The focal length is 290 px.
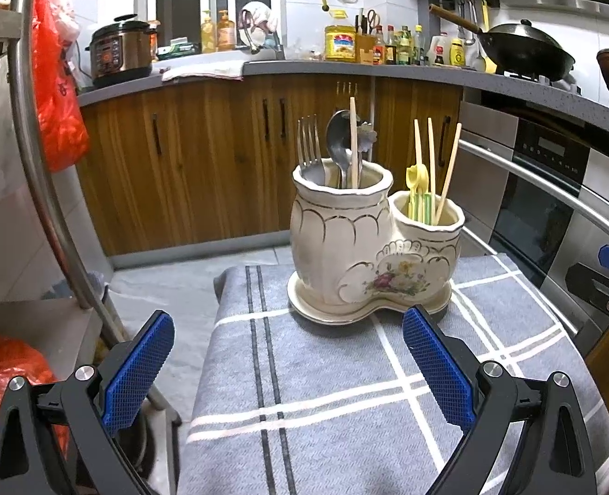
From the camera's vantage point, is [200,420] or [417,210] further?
[417,210]

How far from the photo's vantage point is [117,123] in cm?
78.6

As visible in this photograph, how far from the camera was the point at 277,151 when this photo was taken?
104.1 cm

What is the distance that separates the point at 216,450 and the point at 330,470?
0.089m

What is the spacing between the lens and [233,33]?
1.183 metres

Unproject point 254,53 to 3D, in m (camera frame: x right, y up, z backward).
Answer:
(-0.211, 0.854, -1.032)

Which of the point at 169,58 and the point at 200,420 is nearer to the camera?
the point at 200,420

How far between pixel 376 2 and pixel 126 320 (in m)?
1.940

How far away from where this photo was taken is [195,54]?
1173 millimetres

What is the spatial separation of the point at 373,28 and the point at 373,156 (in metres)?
0.753

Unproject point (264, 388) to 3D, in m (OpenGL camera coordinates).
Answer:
(-0.034, -0.126, -0.230)

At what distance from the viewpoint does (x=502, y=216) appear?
57.0 centimetres

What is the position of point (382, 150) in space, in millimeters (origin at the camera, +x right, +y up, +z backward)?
(313, 381, -1058)

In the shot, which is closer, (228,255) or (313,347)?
(313,347)

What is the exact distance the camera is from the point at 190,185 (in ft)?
3.310

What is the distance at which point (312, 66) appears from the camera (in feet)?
2.858

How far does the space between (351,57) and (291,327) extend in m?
1.430

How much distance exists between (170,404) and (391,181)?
0.805 metres

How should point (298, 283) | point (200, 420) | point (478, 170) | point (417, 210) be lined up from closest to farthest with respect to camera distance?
point (200, 420), point (417, 210), point (298, 283), point (478, 170)

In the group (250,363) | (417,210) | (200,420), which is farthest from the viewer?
(417,210)

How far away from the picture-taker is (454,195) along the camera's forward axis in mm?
725

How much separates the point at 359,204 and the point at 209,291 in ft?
3.179

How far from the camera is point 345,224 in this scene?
0.218 meters
